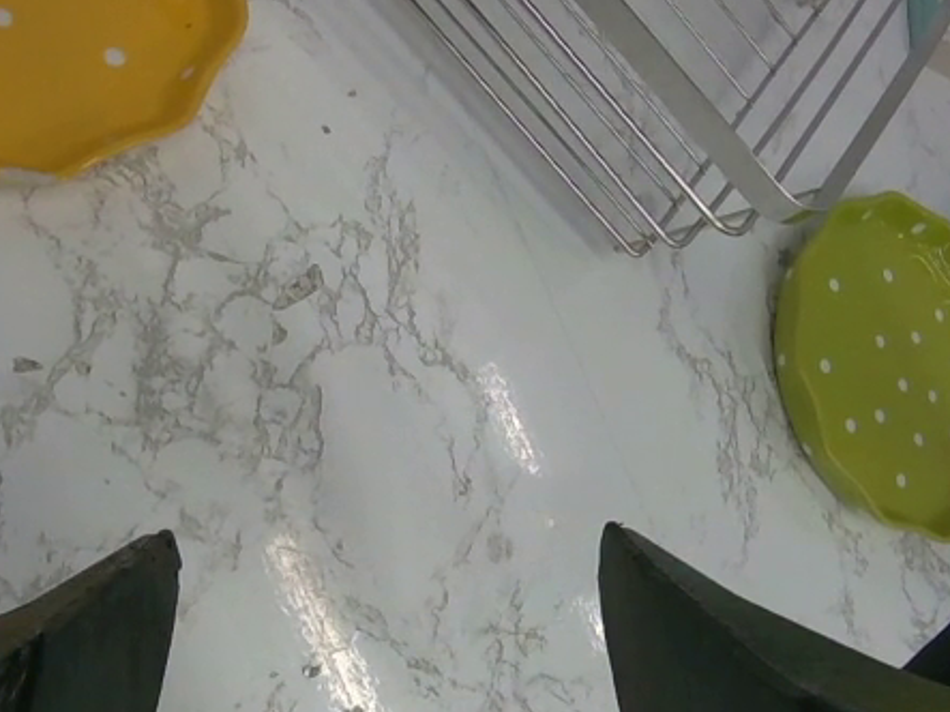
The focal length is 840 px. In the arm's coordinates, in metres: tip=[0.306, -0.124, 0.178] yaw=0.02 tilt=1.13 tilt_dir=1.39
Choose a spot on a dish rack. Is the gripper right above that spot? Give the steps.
Dish rack: pixel (674, 65)
Where the gripper would land: (208, 588)
Error right in the image ≈ 0.127 m
Error up in the image ≈ 0.170 m
Image right, in the arm's axes = (cos(yaw), sin(yaw)) = (cos(0.02), sin(0.02)) = (1.000, 0.020)
Image up, in the arm's axes = (-sin(yaw), cos(yaw)) = (-0.020, 1.000)
Move = error right × image right + error up × image up = 0.127 × (1.000, 0.020) + 0.170 × (-0.020, 1.000) = (0.124, 0.173) m
New position = tip + move = (0.306, -0.124) + (0.124, 0.173) = (0.430, 0.049) m
Distance to move = √(0.124² + 0.173²) = 0.213 m
Lined up (within 0.02 m)? 0.213 ≥ 0.02, so no
